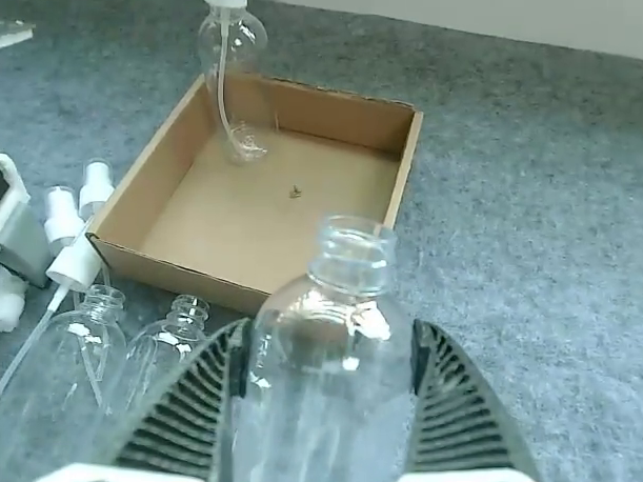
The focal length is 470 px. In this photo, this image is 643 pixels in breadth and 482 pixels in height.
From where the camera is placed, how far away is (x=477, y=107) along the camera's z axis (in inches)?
14.52

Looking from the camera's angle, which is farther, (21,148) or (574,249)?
(21,148)

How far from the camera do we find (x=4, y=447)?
23.0 cm

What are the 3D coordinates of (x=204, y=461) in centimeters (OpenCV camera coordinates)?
(-2.0, 3.8, 8.3)

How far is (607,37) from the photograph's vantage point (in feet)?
1.297

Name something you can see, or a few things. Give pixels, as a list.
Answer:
- clear bottle (323,386)

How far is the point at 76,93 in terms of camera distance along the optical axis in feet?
1.238

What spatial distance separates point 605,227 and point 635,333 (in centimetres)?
7.3

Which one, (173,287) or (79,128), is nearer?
(173,287)

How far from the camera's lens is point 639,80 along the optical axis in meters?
0.387

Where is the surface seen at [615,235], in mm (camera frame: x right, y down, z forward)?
(188, -4, 300)

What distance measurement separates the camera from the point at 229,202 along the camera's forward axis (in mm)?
314

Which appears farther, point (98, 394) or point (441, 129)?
point (441, 129)

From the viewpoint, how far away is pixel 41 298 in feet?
0.906

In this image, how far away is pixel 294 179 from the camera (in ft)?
1.067

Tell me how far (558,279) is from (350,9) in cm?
30.7

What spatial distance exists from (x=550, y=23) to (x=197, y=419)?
43.7cm

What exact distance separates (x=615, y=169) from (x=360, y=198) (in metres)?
0.183
